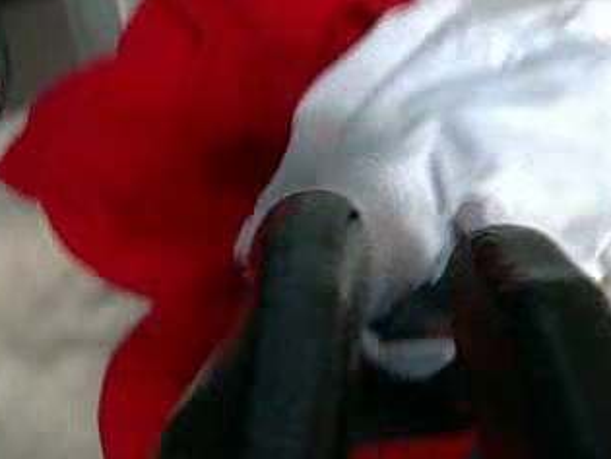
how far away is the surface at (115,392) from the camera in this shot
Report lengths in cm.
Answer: 21.5
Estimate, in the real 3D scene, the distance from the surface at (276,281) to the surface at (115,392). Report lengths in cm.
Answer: 15.2
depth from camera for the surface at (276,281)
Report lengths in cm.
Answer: 7.5
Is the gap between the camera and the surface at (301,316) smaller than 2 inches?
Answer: Nope.
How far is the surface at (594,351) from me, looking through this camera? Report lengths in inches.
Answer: 2.6
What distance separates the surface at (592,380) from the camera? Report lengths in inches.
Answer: 2.5
